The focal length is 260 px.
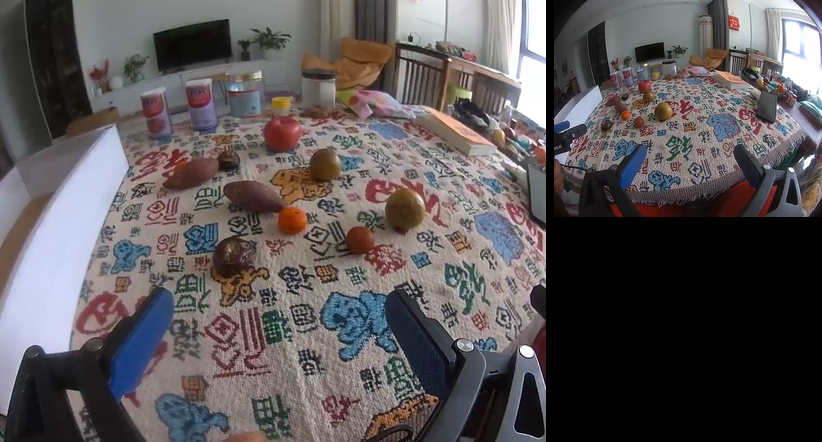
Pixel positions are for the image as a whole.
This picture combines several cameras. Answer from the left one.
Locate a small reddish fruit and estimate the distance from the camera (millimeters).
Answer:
[360, 239], 257 millimeters

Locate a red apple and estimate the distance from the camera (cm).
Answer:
(282,133), 42.1 cm

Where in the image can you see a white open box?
[53,233]

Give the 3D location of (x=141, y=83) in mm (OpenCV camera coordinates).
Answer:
(-1476, -1528, 2271)

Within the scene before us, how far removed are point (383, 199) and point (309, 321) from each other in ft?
0.70

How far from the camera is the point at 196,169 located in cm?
36.9

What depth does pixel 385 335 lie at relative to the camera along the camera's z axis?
7.68 inches

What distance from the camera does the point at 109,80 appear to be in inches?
88.02

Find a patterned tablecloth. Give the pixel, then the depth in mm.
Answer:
(302, 340), 201 mm

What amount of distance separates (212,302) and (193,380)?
81mm

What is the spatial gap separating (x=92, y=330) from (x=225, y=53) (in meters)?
2.97

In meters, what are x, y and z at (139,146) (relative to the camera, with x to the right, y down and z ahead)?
(-0.321, -0.178, 0.536)

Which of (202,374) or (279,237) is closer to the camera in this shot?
(202,374)

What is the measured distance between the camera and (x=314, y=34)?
237.2 centimetres

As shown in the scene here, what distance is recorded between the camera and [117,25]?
185.7cm

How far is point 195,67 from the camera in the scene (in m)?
2.43

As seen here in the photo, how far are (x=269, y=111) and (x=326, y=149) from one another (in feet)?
1.07

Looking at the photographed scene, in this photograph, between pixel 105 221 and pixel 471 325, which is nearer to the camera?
pixel 471 325

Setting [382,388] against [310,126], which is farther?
[310,126]

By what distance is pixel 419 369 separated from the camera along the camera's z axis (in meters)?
0.07

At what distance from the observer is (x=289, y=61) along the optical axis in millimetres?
2560
